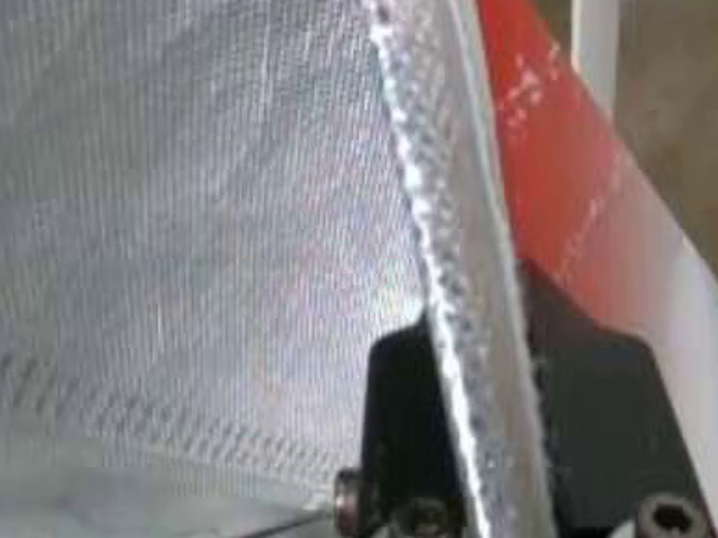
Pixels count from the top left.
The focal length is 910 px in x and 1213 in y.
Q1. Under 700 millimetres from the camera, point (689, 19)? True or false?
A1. false

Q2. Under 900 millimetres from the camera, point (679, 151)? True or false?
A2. false

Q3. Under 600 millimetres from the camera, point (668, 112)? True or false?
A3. false

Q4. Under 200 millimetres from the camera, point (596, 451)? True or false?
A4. true

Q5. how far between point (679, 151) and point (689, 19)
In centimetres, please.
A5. 26.0

